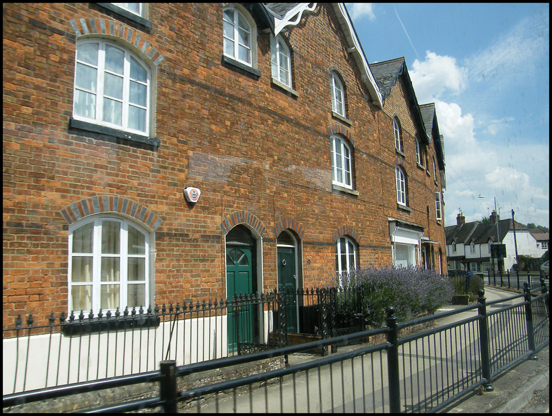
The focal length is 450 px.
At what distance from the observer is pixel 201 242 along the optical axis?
8.65 m

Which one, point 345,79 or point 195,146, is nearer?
point 195,146

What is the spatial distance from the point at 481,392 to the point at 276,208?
5.92m

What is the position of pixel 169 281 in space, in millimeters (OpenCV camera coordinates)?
(-1904, 1318, 7977)

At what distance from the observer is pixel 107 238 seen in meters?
7.41

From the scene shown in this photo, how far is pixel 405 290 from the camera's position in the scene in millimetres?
11000

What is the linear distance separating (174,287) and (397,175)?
12.7m

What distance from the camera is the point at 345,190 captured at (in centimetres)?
1348

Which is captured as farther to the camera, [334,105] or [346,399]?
[334,105]

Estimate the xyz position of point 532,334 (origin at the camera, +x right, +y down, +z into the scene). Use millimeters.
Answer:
(4640, 2298, 8086)

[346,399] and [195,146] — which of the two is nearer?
[346,399]

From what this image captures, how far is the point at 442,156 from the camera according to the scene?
2911 centimetres

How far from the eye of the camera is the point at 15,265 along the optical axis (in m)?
6.12

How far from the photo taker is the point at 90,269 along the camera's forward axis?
23.4 ft

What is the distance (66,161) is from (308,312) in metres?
6.22

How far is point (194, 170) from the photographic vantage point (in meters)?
8.73

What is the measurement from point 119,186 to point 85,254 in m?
1.24

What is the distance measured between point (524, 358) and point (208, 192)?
21.3 ft

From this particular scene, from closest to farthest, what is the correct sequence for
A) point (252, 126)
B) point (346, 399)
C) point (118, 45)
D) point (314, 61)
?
point (346, 399), point (118, 45), point (252, 126), point (314, 61)

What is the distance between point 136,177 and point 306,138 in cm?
558

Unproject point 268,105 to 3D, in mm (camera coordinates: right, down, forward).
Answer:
(-176, -2476, 10828)

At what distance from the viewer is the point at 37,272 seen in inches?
249

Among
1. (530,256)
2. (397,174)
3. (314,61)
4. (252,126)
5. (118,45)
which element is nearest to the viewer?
(118,45)
